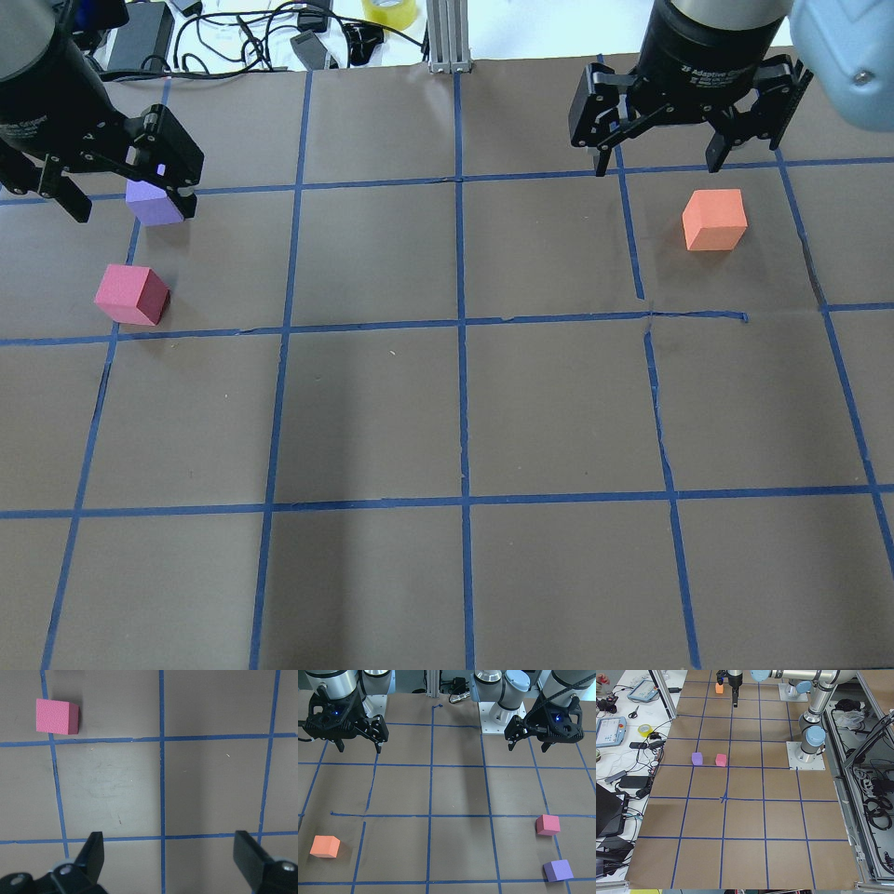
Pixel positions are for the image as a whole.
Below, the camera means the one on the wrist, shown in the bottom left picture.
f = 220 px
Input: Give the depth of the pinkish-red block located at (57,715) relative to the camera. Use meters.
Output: About 0.41 meters.
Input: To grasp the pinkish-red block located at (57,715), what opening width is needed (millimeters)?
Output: About 80 millimeters.
